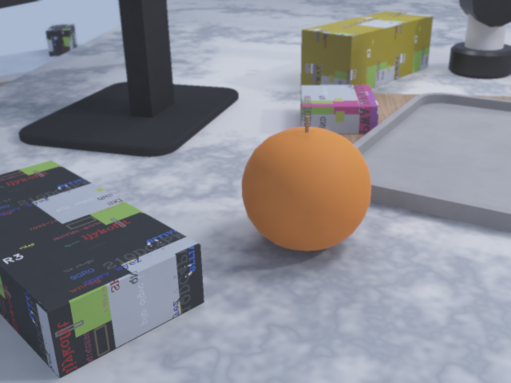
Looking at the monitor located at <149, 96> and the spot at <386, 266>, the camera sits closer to the spot at <386, 266>.
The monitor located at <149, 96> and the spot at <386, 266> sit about 13.4 in from each other.
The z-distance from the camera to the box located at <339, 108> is 22.6 in.
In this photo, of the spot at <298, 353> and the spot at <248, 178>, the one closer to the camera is the spot at <298, 353>.
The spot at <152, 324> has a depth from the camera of 12.2 in.
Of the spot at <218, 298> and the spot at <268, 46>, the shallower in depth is the spot at <218, 298>.
